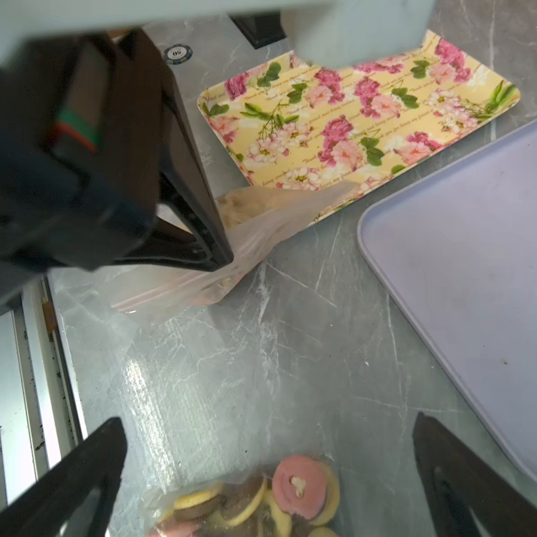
Please determine the vector pointing from the gripper's fingertips to the pink cookie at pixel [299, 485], with components in centimeters along the camera axes (x right, y down, z forward). (1.6, 7.0, 7.9)
